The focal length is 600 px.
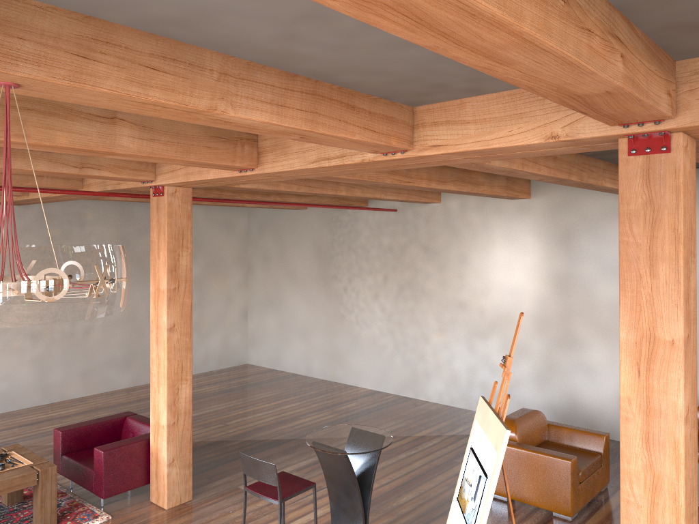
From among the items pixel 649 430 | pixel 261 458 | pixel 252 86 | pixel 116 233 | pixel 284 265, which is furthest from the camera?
pixel 284 265

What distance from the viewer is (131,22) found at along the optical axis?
7.44 feet

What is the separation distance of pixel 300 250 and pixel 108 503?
620cm

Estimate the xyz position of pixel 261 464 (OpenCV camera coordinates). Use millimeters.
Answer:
(-636, 1663, 4353)

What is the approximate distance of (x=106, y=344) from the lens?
1017 cm

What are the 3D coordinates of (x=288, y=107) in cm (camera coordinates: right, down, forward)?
(-30, -62, 295)

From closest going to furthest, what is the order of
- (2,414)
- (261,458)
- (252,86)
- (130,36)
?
1. (130,36)
2. (252,86)
3. (261,458)
4. (2,414)

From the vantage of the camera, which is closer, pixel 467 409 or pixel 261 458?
pixel 261 458

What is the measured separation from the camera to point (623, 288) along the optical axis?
120 inches

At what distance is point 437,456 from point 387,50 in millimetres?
5722

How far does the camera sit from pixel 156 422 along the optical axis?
5854 mm

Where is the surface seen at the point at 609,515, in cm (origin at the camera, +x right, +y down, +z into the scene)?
(242, 261, 561)

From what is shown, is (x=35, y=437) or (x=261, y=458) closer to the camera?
(x=261, y=458)

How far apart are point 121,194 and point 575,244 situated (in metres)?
5.68

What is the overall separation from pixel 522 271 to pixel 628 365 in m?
5.60

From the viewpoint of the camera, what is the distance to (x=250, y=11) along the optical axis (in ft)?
7.10

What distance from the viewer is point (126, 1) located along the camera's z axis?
2066 mm

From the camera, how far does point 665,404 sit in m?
2.91

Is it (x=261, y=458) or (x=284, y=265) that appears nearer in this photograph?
(x=261, y=458)

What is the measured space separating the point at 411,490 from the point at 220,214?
724 centimetres

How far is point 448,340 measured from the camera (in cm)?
931

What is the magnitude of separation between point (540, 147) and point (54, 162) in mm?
3842

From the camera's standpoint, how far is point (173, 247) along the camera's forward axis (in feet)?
19.1
